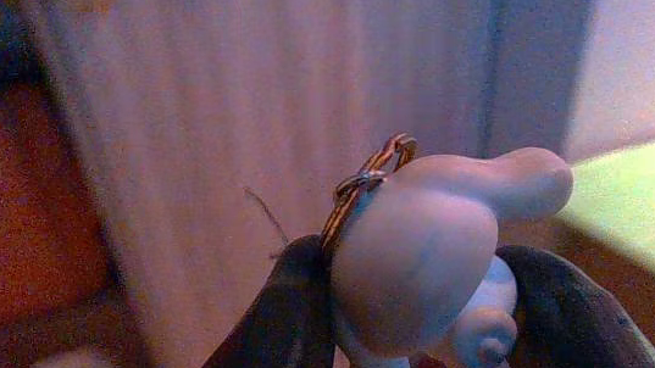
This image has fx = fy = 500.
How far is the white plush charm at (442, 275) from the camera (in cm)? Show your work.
Real size ≈ 3.3 cm
Edges: (324, 231), (514, 302)
Size in pixels = sqrt((514 - 324)^2 + (302 - 231)^2) = 203 px
Distance from the camera = focal length * real size / size in pixels = 500 * 3.3 / 203 = 8.1 cm
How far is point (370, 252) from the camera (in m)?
0.077
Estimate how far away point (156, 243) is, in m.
0.588
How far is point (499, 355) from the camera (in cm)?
7.9
